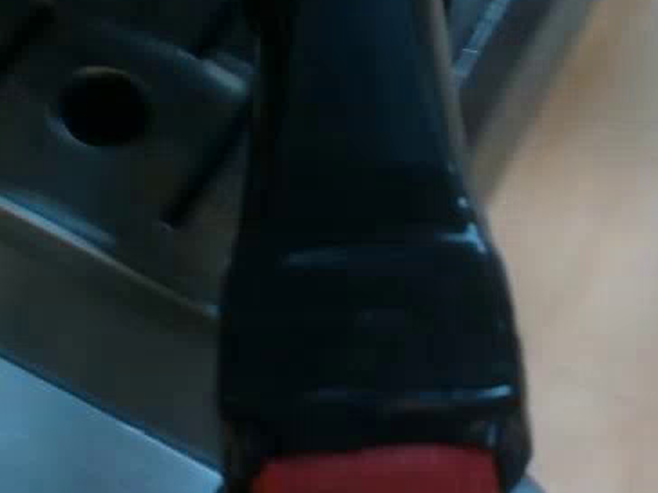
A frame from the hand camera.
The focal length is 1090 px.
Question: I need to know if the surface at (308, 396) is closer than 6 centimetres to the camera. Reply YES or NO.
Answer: NO

